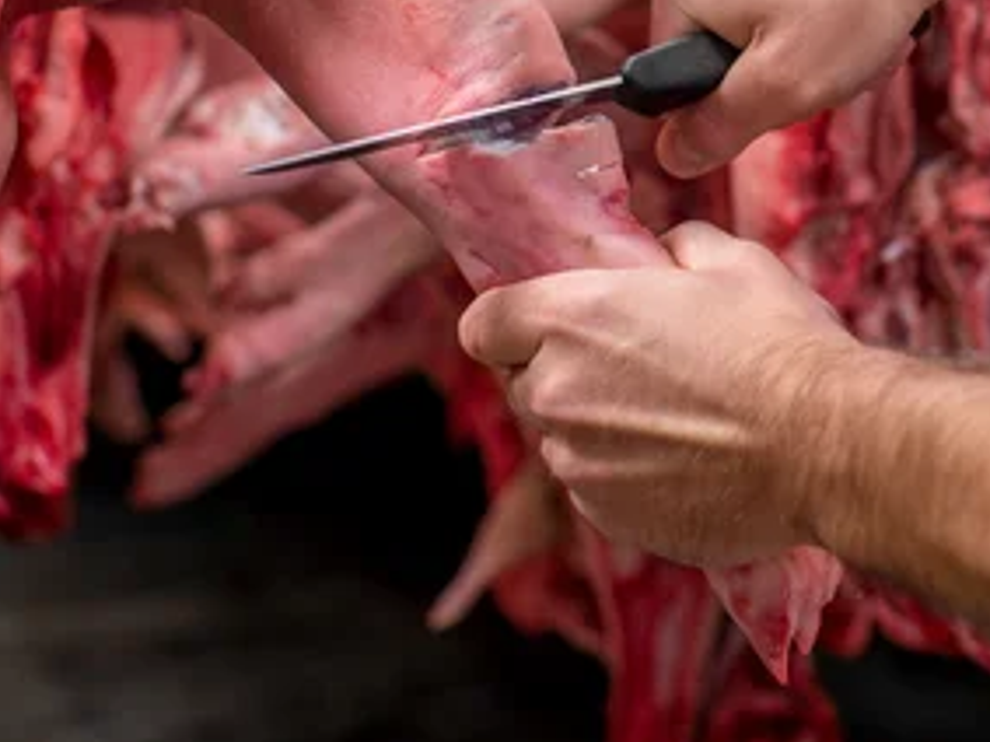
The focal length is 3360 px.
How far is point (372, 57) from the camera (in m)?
1.28
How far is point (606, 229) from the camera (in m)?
1.25
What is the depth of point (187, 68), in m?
1.77
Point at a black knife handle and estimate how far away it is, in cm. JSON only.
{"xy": [683, 71], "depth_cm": 121.0}
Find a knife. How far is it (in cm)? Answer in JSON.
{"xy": [540, 113], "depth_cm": 125.5}
